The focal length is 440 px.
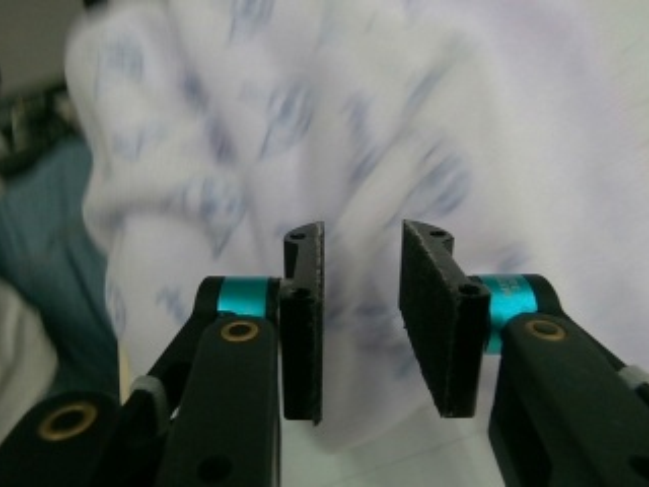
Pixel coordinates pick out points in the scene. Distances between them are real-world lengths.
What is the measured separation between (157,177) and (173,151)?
0.014m

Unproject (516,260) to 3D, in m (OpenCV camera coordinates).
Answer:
(0.066, 0.006, 0.153)

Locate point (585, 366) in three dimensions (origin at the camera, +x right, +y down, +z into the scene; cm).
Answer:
(3.6, 1.7, 6.2)

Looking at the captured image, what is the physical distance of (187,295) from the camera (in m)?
0.166

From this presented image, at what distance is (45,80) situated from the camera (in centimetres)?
132.1

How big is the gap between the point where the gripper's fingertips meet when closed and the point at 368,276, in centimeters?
4.1

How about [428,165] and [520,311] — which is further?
[428,165]

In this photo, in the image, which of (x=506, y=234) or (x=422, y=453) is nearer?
(x=422, y=453)

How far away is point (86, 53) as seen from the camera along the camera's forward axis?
0.664 ft

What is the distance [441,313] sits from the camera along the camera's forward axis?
85 millimetres

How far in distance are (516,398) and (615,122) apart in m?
0.163

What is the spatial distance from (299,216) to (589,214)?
0.350 ft

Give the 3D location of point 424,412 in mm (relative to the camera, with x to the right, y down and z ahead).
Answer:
(31, 53, 138)

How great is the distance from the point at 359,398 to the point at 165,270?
0.087 m

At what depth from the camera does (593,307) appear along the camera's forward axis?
0.477 ft

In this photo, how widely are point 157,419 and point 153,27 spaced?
200 millimetres

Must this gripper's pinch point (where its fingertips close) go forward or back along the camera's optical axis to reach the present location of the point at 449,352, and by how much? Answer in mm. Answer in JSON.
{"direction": "back", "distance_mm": 32}

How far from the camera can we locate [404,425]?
0.137m

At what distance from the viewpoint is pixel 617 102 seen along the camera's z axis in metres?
0.185

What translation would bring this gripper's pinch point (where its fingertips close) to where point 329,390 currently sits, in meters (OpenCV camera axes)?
(-0.005, 0.039, 0.030)

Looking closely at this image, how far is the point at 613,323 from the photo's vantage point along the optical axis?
0.142 metres

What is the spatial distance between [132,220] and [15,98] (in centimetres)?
132.7

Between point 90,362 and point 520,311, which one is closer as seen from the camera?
point 520,311

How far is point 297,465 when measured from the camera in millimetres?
136

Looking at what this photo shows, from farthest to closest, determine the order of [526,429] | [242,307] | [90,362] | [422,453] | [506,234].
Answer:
[90,362] > [506,234] > [422,453] > [242,307] > [526,429]

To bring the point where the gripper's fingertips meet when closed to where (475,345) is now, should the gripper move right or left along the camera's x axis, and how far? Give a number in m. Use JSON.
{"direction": "right", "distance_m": 0.020}

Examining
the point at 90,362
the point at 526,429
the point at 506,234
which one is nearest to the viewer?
the point at 526,429
